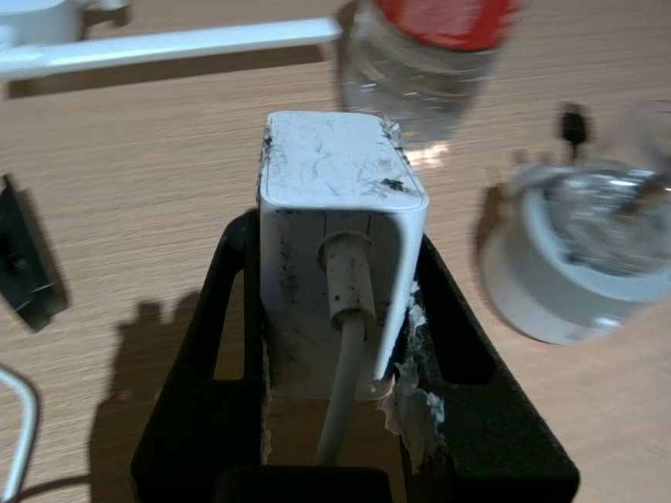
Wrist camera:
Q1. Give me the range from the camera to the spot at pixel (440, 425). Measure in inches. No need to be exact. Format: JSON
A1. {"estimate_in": 3}

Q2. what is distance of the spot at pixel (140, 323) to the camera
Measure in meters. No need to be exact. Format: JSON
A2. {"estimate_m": 0.18}

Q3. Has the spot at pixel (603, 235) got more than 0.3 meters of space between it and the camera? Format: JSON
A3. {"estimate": false}

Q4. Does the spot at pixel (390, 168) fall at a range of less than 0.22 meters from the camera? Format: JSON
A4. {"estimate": true}

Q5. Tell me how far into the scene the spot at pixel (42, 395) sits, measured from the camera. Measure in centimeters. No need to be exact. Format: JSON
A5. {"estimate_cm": 16}

